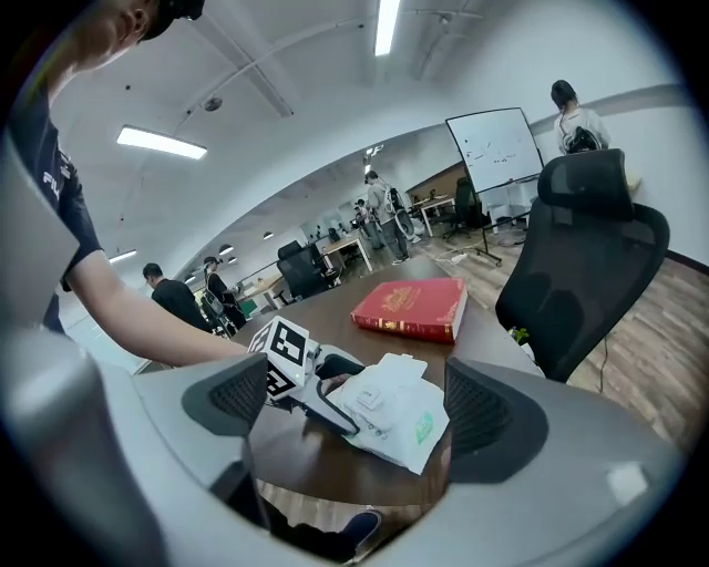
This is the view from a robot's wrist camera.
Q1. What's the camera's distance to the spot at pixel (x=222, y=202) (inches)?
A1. 110.9 inches

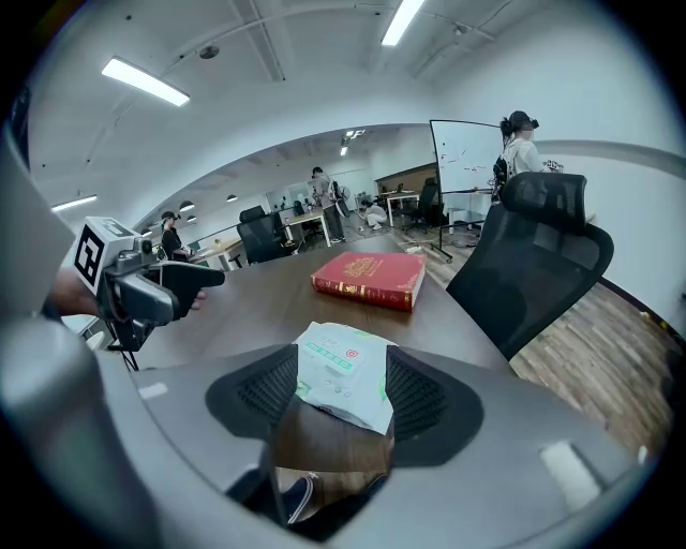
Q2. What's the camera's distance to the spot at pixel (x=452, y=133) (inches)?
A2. 55.4 inches

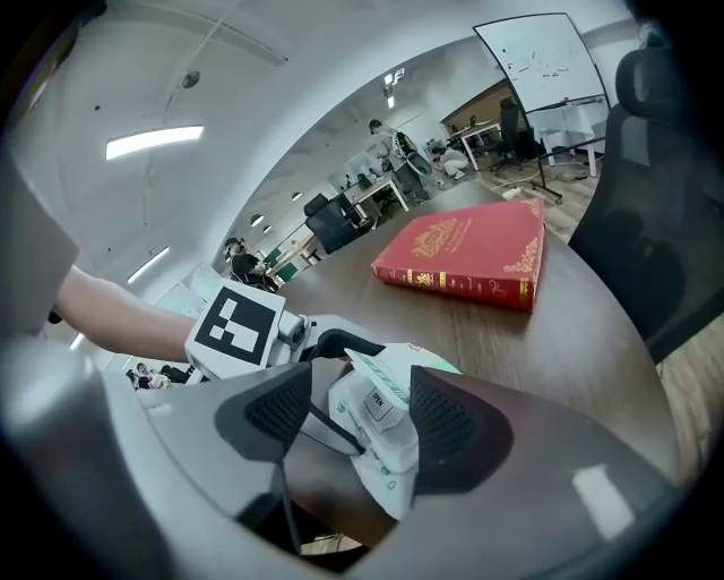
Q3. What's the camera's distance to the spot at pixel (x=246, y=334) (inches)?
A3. 4.6 inches

